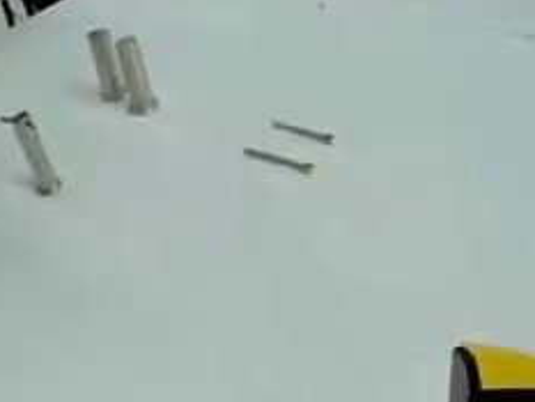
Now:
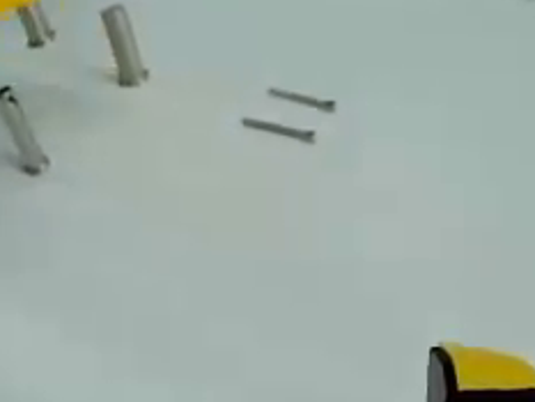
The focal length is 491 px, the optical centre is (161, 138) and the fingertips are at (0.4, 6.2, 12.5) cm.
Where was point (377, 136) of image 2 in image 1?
[377, 167]
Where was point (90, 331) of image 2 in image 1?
[93, 343]
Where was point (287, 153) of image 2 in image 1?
[289, 183]
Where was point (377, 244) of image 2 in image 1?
[369, 269]
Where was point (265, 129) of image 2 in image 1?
[267, 160]
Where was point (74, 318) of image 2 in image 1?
[79, 330]
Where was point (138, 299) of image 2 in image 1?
[141, 315]
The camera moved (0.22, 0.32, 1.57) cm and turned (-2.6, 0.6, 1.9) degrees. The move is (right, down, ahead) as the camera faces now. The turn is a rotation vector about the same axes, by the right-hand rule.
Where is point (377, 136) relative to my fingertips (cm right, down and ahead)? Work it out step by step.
Same point in image 1: (377, 167)
Lens distortion: too large to triangulate
Estimated depth: about 27.6 cm
Right of the camera: about 13.0 cm
Down from the camera: about -0.1 cm
Offset = (right, down, depth) - fingertips = (13.0, -0.1, 27.6) - (0.4, 6.2, 12.5) = (12.6, -6.3, 15.1) cm
Between the fingers? no
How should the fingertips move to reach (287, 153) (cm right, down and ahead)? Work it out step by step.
Same point in image 1: (289, 183)
Lens distortion: small
Without the rotation = (289, 183) rotated by (2.6, -0.6, -1.9) degrees = (284, 156)
Disparity in x = 284 - 287 = -3 px, too small to triangulate
Estimated depth: about 28.6 cm
Right of the camera: about 7.6 cm
Down from the camera: about 0.9 cm
Offset = (right, down, depth) - fingertips = (7.6, 0.9, 28.6) - (0.4, 6.2, 12.5) = (7.2, -5.3, 16.1) cm
Between the fingers? no
